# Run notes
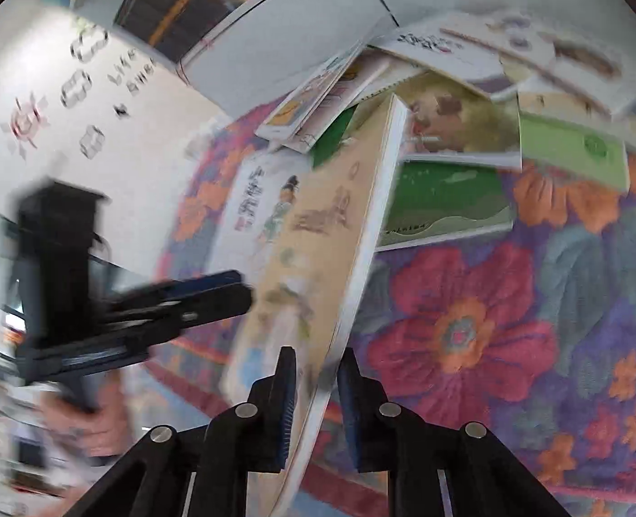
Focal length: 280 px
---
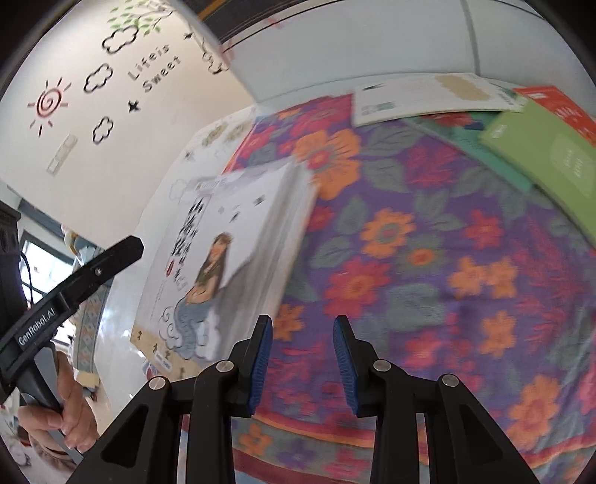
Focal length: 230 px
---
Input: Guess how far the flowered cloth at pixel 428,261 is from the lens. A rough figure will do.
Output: Approx. 145 millimetres.
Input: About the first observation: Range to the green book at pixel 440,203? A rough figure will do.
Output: Approx. 166 millimetres.
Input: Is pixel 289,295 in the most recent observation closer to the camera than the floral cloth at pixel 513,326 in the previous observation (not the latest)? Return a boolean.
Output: False
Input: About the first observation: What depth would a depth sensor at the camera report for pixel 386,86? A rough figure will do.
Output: Approx. 223 millimetres.
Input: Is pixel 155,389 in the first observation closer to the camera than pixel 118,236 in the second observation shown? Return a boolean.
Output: True
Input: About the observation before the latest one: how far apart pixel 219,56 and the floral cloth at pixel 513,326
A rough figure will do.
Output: Approx. 641 millimetres.
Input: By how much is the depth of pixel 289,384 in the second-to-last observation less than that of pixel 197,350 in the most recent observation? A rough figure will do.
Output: 62 millimetres.
